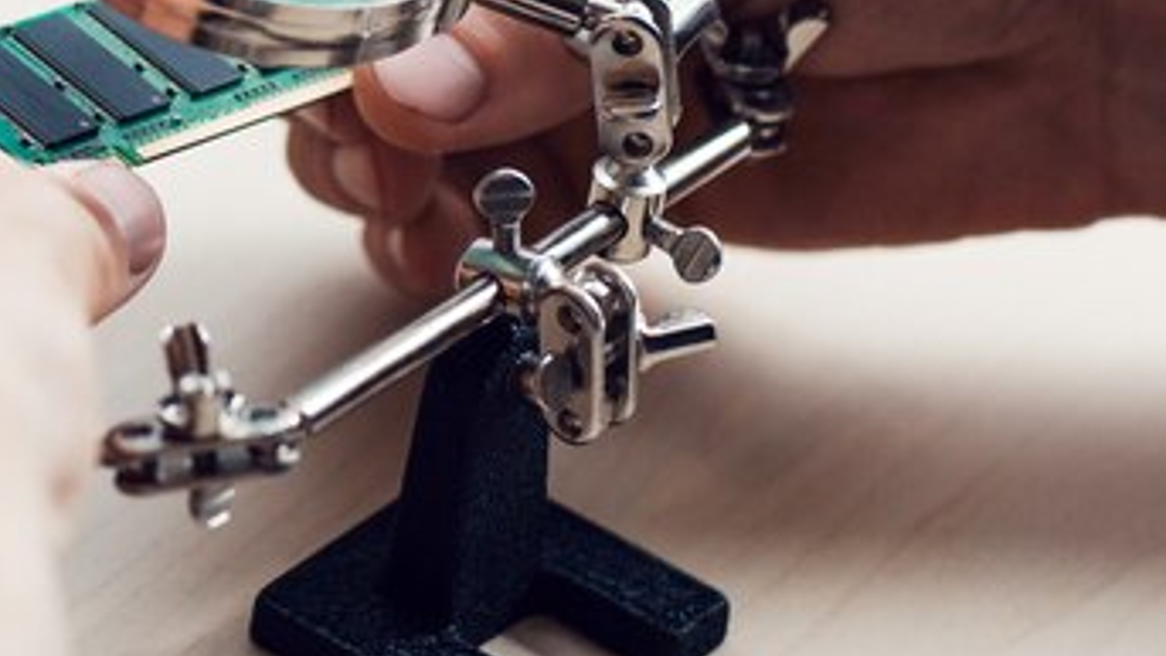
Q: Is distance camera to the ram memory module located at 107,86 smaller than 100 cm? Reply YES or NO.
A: YES
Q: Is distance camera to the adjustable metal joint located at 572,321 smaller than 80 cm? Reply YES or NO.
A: YES
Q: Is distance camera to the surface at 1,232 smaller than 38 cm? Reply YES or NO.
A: NO
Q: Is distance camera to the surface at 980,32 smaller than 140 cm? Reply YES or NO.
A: YES
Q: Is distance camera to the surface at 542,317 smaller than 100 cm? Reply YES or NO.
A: YES
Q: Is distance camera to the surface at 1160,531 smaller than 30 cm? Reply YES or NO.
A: NO
